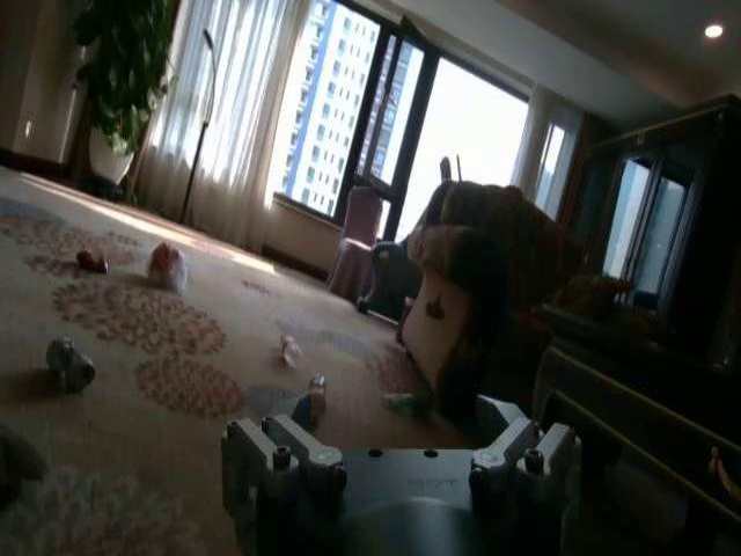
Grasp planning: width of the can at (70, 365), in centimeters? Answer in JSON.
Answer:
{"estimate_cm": 8}
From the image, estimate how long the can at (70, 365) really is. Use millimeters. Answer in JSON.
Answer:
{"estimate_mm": 122}
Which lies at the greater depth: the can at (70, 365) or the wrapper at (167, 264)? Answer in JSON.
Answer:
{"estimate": "wrapper"}
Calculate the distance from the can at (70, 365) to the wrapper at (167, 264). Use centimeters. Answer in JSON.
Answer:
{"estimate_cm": 94}
